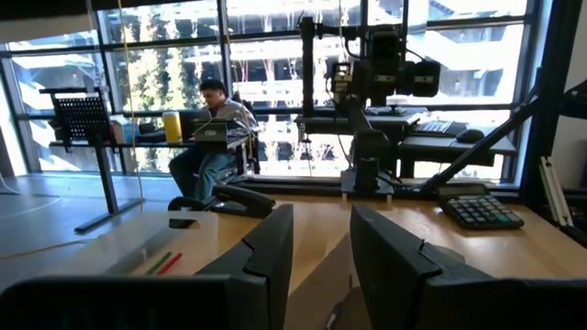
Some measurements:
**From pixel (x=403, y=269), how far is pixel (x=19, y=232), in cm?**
346.5

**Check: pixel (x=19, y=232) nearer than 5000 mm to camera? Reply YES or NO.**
YES

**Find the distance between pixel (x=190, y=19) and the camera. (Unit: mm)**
3117

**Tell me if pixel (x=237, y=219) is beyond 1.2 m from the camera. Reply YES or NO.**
NO

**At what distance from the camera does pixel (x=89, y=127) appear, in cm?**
223.2

